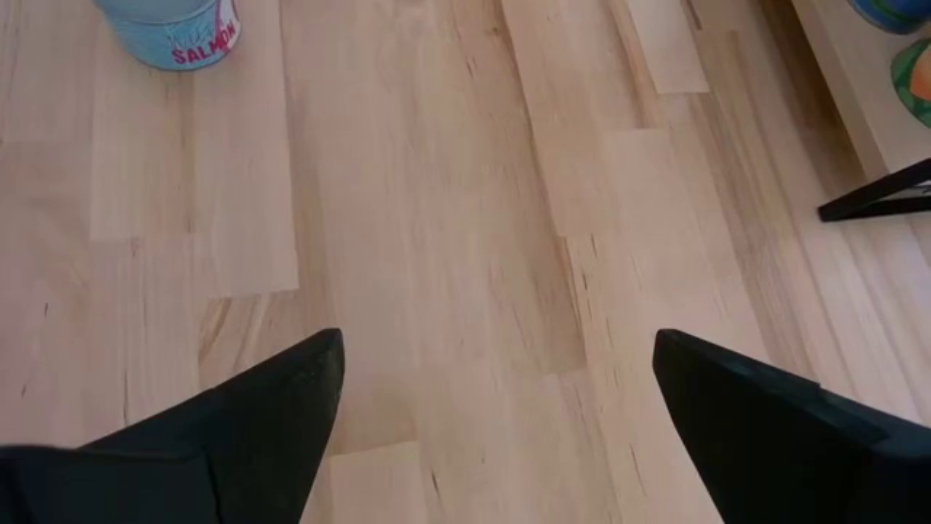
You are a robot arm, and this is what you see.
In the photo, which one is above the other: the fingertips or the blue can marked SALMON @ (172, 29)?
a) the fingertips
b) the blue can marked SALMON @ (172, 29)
b
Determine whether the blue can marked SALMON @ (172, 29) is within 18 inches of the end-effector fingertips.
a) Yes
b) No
a
